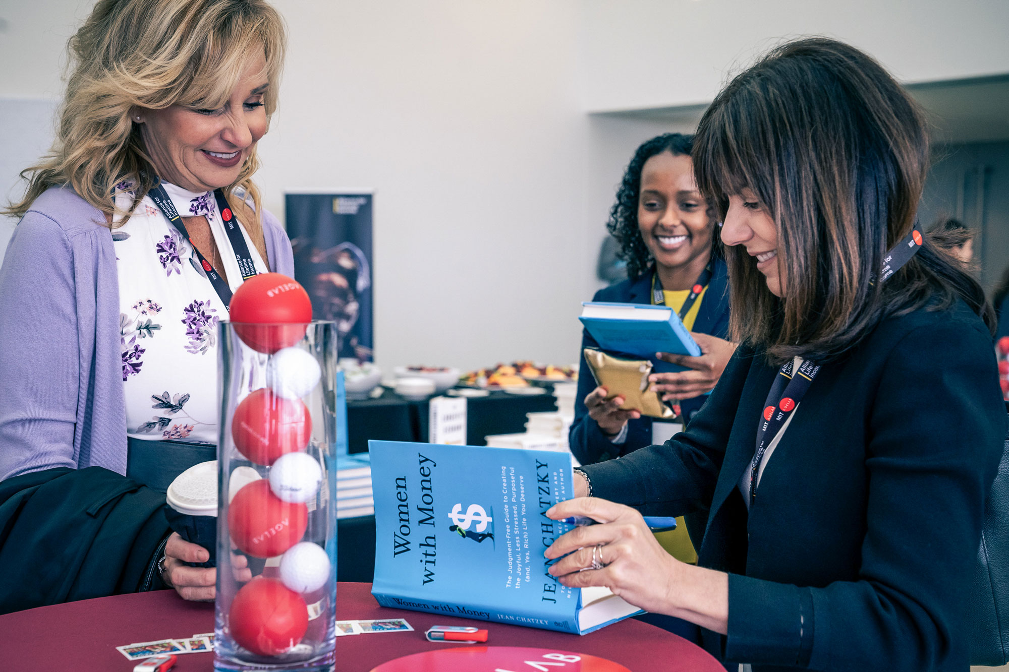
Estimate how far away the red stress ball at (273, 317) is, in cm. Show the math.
Endpoints: (228, 312), (312, 312)
Physical size ≈ 8.7 cm
Size in the image = 312 - 228 = 84 px
Focal length ≈ 790 px
Distance = focal length · physical size / size in the image = 790 · 8.7 / 84 = 81.8 cm
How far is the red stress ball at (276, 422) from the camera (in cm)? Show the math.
Endpoints: (231, 426), (311, 426)
Physical size ≈ 8.2 cm
Size in the image = 311 - 231 = 80 px
Distance = focal length · physical size / size in the image = 790 · 8.2 / 80 = 81.0 cm
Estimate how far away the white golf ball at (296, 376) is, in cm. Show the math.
Endpoints: (265, 373), (321, 373)
Physical size ≈ 5.7 cm
Size in the image = 321 - 265 = 56 px
Distance = focal length · physical size / size in the image = 790 · 5.7 / 56 = 80.4 cm
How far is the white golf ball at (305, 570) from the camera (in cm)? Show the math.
Endpoints: (305, 541), (305, 593)
Physical size ≈ 5.4 cm
Size in the image = 593 - 541 = 52 px
Distance = focal length · physical size / size in the image = 790 · 5.4 / 52 = 82.0 cm
